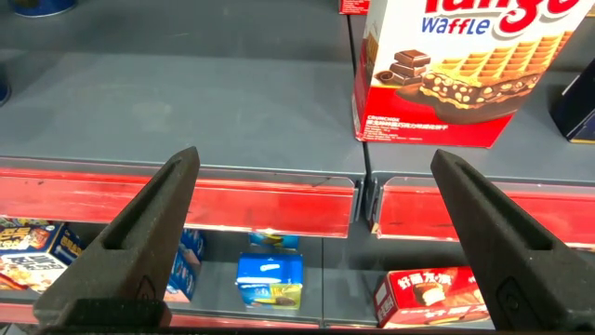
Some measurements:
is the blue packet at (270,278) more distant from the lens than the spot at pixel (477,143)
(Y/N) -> Y.
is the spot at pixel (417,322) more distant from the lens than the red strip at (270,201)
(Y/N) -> Y.
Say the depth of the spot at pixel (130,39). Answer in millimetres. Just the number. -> 332
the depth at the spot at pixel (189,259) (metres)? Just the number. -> 0.550
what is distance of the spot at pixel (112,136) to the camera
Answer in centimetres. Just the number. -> 23.9
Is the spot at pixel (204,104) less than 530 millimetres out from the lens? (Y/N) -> Y.
